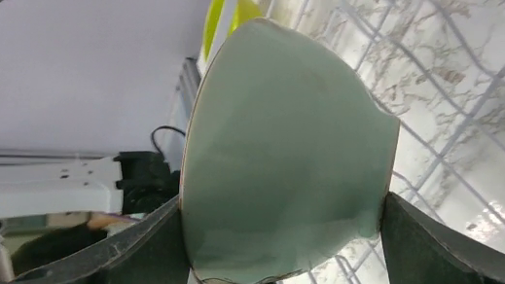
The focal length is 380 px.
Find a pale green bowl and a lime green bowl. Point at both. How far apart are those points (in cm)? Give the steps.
Pale green bowl: pixel (289, 152), depth ≈ 12.7 cm
Lime green bowl: pixel (246, 11), depth ≈ 45.4 cm
Offset across the image ≈ 17.4 cm
Depth offset = 45.4 − 12.7 = 32.7 cm
Total distance = √(offset across the image² + depth offset²) = √(17.4² + 32.7²) = 37.0 cm
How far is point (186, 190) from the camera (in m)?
0.120
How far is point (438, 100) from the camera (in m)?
0.274
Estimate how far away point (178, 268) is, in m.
0.121
